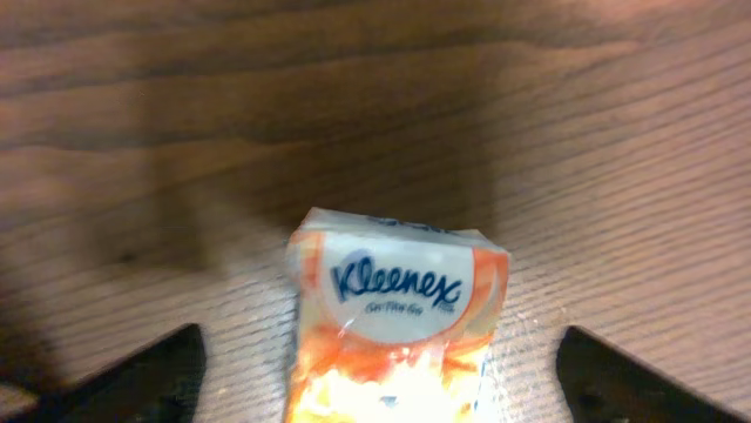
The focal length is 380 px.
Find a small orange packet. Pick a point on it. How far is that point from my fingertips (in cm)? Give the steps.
Where the fingertips would meet: pixel (374, 347), depth ≈ 9.5 cm
Small orange packet: pixel (403, 281), depth ≈ 8.3 cm
Ahead = object depth - fingertip depth = 8.3 - 9.5 = -1.2 cm
Right of the fingertips ≈ 0.6 cm
Down from the fingertips ≈ -1.9 cm
Straight-line distance = √(ahead² + right² + down²) = √((-1.2)² + 0.6² + (-1.9)²) = 2.3 cm
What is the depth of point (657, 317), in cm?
13.0
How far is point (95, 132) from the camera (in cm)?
9.9
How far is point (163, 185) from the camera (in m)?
0.104
